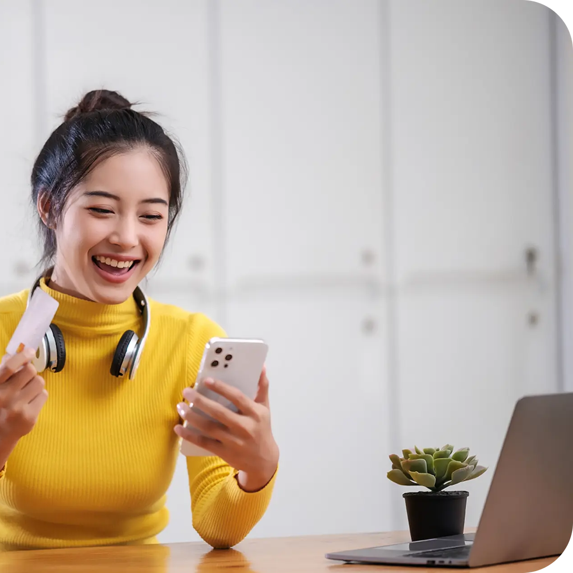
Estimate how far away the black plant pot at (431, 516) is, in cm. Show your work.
Edges: (402, 495), (468, 495)
Physical size ≈ 8.9 cm
Size in pixels = 468 − 402 = 66 px
Focal length ≈ 2090 px
Depth = focal length × physical size / size in pixels = 2090 × 8.9 / 66 = 281.8 cm
